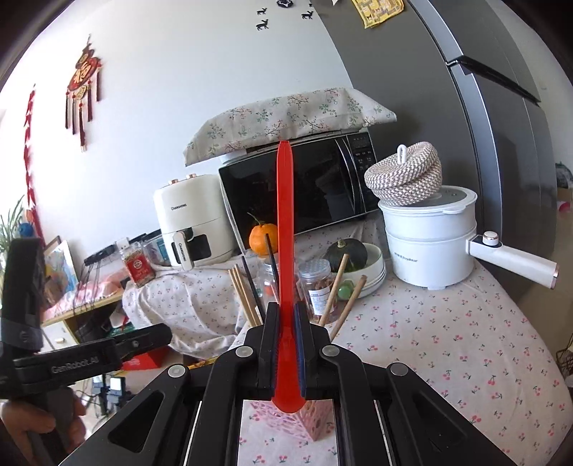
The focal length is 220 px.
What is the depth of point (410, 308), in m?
0.373
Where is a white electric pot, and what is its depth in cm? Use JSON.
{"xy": [434, 243], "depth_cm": 34.3}
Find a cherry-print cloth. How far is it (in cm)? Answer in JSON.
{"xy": [464, 337], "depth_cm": 25.2}
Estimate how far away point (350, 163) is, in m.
0.568
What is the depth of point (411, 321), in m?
0.342
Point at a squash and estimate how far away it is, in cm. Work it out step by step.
Position in the image: (351, 246)
Edge pixels: (324, 255), (367, 255)
Span in pixels = 367 - 324 = 43 px
Real span ≈ 9.7 cm
Distance = focal length × real span / span in pixels = 220 × 9.7 / 43 = 49.6 cm
